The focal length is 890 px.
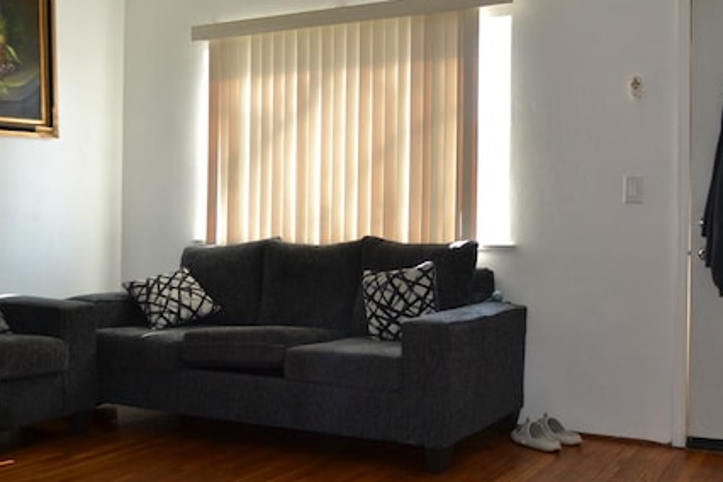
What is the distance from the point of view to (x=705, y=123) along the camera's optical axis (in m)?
3.82

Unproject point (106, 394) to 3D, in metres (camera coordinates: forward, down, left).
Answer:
(4.29, 0.72, 1.20)

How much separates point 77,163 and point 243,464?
95.4 inches

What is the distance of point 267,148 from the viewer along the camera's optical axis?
499 centimetres

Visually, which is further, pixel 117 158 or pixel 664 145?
pixel 117 158

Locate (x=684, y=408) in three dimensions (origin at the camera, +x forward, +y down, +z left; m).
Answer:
(3.82, 0.73, -1.40)

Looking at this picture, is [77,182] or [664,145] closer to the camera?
[664,145]

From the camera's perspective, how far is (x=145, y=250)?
5497 millimetres

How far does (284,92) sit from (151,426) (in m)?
1.89

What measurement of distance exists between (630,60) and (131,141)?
306cm

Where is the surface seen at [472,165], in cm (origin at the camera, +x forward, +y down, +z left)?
(432, -37, -54)

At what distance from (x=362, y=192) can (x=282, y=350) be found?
1.15 metres

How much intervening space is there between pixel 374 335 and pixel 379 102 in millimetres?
1266

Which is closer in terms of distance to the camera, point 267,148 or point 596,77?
point 596,77

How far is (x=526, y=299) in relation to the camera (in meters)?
4.20

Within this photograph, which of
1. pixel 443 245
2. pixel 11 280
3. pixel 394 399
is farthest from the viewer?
pixel 11 280

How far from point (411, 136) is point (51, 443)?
7.20 ft

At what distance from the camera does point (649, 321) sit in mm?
3891

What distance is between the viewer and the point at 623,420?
3.96 metres

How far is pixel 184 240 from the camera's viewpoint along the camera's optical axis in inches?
210

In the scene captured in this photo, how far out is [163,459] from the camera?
375cm

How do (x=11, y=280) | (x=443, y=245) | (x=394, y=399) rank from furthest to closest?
(x=11, y=280)
(x=443, y=245)
(x=394, y=399)

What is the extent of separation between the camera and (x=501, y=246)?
4.26 meters
